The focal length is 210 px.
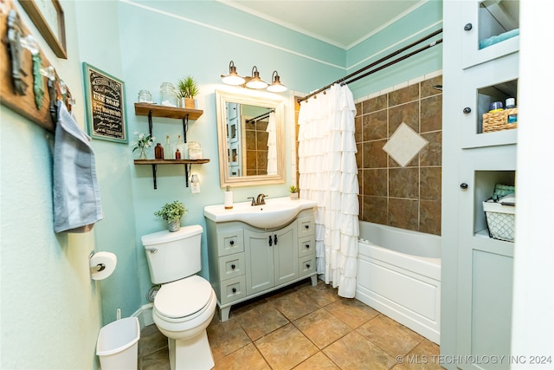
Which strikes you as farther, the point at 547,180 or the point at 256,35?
the point at 256,35

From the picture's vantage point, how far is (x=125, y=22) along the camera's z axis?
5.57 ft

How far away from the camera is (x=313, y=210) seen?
2.30 meters

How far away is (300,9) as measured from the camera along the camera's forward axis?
87.7 inches

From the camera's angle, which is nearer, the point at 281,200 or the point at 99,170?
the point at 99,170

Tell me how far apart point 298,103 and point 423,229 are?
200cm

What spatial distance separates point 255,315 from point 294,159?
5.64ft

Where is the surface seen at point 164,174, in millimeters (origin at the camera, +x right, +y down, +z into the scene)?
(-996, -92, 1881)

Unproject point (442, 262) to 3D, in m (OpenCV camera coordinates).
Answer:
(1.02, 0.48, 1.30)

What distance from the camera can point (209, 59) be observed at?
2.05 m

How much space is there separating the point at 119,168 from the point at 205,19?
62.7 inches

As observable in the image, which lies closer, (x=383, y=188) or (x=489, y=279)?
(x=489, y=279)

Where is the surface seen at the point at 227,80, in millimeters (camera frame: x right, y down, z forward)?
(-463, -974, 1970)

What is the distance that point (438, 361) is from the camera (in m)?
1.38

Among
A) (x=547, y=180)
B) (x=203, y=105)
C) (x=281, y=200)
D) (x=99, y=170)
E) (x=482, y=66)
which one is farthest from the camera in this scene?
(x=281, y=200)

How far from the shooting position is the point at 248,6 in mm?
2168

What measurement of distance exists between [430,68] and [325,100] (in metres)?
1.07

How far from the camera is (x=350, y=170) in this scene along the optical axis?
1.95 metres

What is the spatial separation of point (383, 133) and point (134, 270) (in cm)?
288

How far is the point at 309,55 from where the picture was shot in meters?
2.64

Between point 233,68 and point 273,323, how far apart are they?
89.4 inches

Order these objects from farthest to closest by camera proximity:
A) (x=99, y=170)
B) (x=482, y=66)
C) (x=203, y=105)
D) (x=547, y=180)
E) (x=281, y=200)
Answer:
1. (x=281, y=200)
2. (x=203, y=105)
3. (x=99, y=170)
4. (x=482, y=66)
5. (x=547, y=180)

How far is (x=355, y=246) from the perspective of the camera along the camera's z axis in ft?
6.54
